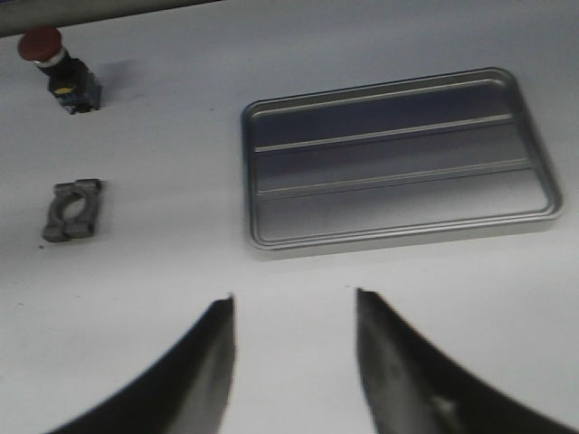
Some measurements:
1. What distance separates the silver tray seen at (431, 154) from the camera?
Relative to the camera, the silver tray sits at a depth of 365 millimeters.
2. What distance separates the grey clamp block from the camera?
Relative to the camera, the grey clamp block sits at a depth of 369 millimeters.
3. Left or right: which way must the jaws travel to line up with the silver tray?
For alignment with the silver tray, the direction of travel is right.
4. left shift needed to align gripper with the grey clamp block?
Yes
